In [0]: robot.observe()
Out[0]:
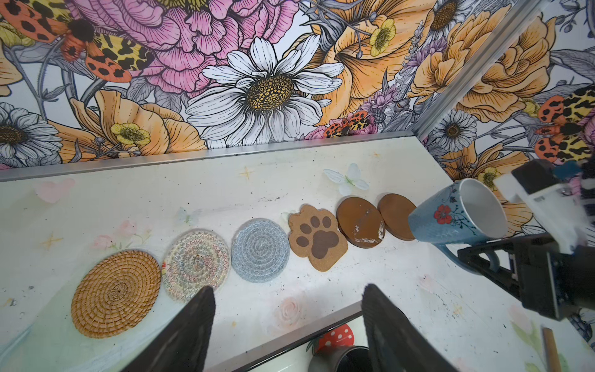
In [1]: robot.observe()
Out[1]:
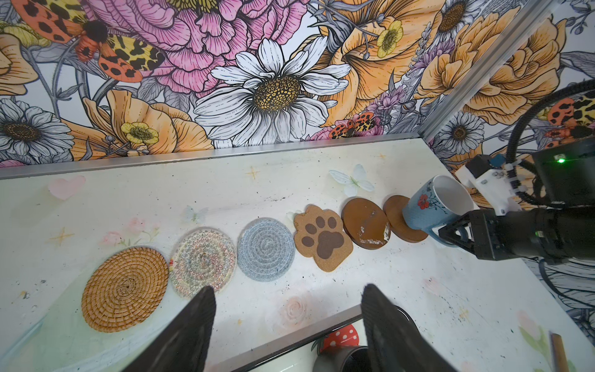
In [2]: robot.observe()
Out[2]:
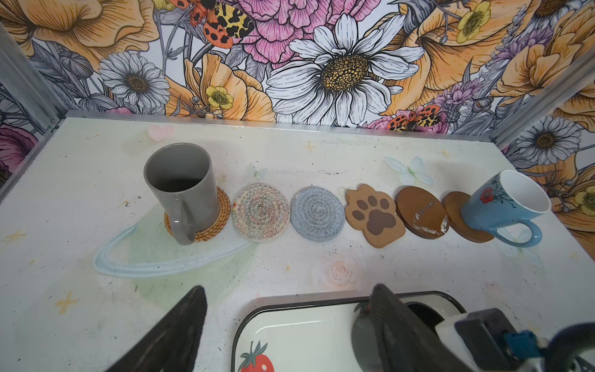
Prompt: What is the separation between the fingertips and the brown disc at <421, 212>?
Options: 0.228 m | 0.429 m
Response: 0.429 m

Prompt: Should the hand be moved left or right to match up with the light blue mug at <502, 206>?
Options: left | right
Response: right

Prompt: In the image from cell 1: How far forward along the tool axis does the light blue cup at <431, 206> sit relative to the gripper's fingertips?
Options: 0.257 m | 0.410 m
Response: 0.257 m

